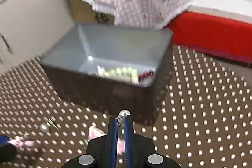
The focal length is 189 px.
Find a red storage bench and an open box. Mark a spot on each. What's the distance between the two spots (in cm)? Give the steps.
Red storage bench: pixel (223, 37), depth ≈ 106.8 cm
Open box: pixel (104, 55), depth ≈ 29.8 cm
Offset in the image plane ≈ 73.8 cm
Depth offset = 106.8 - 29.8 = 77.0 cm
Straight-line distance = √(offset in the image plane² + depth offset²) = √(73.8² + 77.0²) = 106.7 cm
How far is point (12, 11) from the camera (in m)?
0.759
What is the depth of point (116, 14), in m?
0.767
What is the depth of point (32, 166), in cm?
19.2
